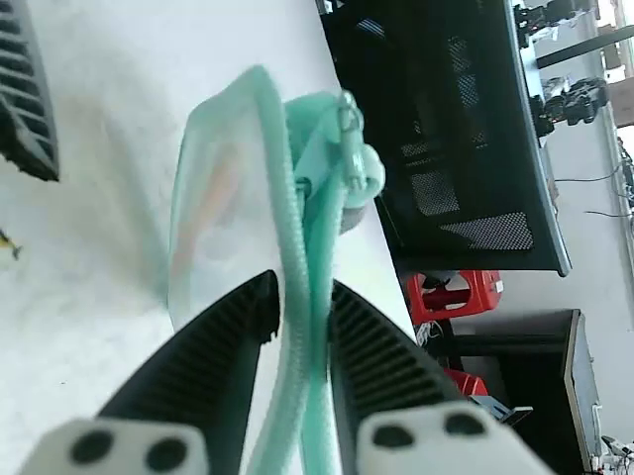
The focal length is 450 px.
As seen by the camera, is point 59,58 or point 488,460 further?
point 59,58

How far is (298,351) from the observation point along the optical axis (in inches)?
4.89

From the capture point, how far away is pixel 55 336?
0.788ft

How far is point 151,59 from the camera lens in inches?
12.98

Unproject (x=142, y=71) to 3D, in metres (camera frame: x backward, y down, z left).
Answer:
(-0.320, -0.119, 0.132)

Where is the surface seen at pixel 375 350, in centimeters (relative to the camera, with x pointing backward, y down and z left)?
(-10.3, 2.6, -1.1)

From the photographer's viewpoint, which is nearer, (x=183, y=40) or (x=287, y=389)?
(x=287, y=389)

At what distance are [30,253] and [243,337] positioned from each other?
18.7 centimetres

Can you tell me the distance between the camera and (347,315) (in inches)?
4.63

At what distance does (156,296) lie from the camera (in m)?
0.293

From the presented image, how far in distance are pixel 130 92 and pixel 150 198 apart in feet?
0.246

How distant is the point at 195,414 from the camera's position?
87 mm

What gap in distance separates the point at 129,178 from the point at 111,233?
0.132ft

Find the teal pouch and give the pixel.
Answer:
[223, 189]

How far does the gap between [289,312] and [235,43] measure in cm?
35.8

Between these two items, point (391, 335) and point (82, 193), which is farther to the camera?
point (82, 193)

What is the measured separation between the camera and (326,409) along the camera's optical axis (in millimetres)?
127

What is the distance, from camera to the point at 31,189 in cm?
24.4
